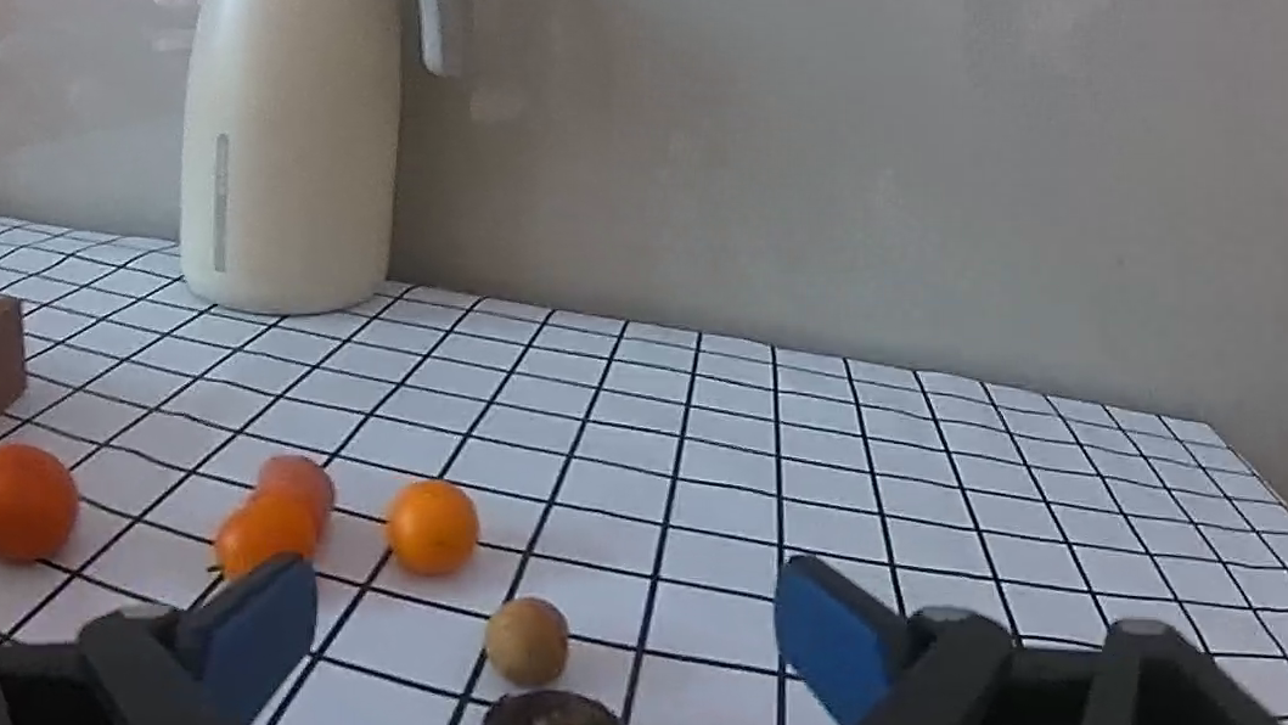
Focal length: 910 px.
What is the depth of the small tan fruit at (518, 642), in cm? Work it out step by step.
Actual size ~ 2.5 cm
Endpoints: (484, 642), (568, 642)
Apparent size = 568 - 484 = 84 px
Depth = focal length * actual size / apparent size = 910 * 2.5 / 84 = 27.1 cm
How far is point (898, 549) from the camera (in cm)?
36.1
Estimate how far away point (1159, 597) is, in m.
0.329
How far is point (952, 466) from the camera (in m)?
0.436
